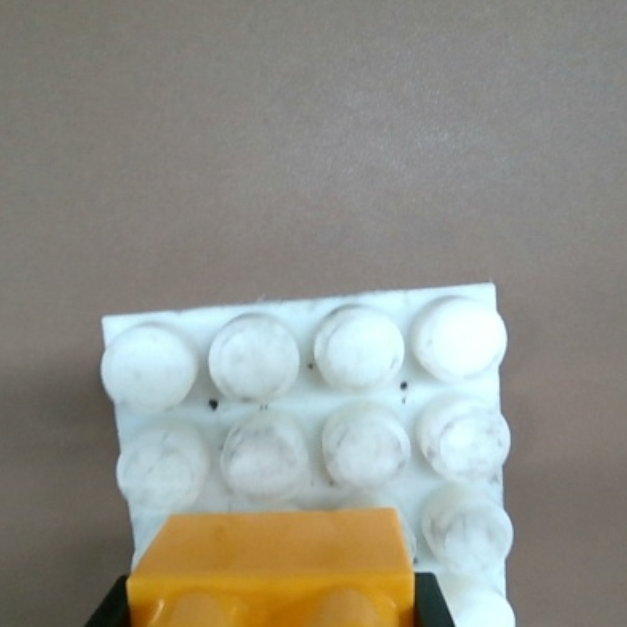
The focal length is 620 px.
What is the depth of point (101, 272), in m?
0.20
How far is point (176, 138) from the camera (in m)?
0.19
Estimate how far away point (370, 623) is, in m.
0.12
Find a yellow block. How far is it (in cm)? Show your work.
Location: (260, 607)
Endpoints: (133, 625), (410, 625)
Span in the image = 410 − 133 = 277 px
Physical span ≈ 6.0 cm
Distance = focal length × physical span ÷ span in the image = 620 × 6.0 ÷ 277 = 13.4 cm
